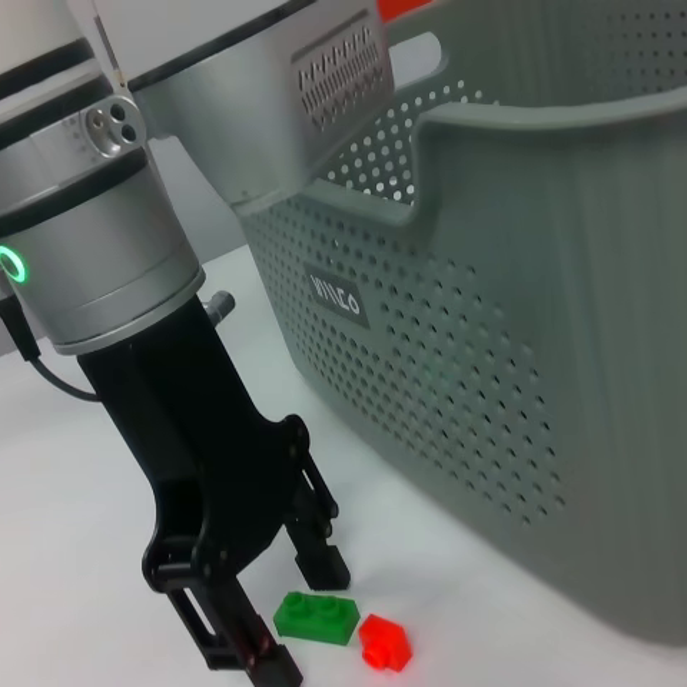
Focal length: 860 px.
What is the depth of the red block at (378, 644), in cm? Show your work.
True size ≈ 1.8 cm
Edge pixels: (362, 644), (410, 644)
Apparent size = 410 - 362 = 48 px
Depth = focal length · true size / apparent size = 860 · 1.8 / 48 = 32.2 cm
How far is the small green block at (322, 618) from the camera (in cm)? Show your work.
True size ≈ 3.5 cm
Edge pixels: (276, 611), (356, 624)
Apparent size = √((356 - 276)² + (624 - 611)²) = 81 px
Depth = focal length · true size / apparent size = 860 · 3.5 / 81 = 37.2 cm
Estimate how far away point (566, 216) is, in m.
0.22
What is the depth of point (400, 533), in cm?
39.0
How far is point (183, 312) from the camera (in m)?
0.27
